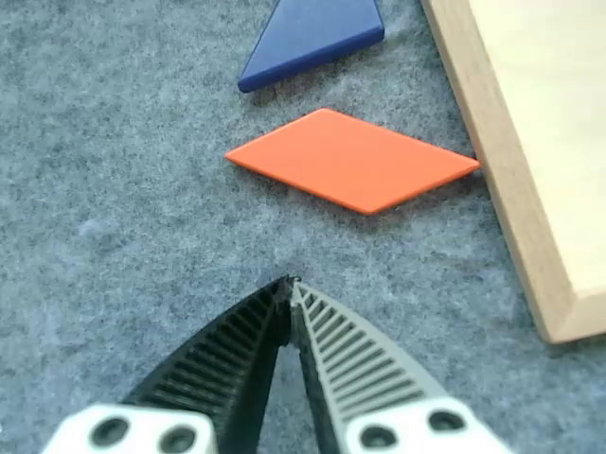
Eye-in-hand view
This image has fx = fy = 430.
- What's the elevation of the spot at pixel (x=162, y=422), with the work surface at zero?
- Its height is 2.5in.
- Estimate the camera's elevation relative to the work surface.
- The camera is at 5.2in.
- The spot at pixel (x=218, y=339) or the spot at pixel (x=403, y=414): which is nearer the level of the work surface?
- The spot at pixel (x=218, y=339) is lower.
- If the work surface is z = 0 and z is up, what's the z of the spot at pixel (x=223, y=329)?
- Its height is 1.3in.
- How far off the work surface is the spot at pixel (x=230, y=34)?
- Its height is 0.0in.
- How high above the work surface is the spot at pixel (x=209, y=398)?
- Its height is 2.0in.
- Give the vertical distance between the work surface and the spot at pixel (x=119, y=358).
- Its height is 0.0in.
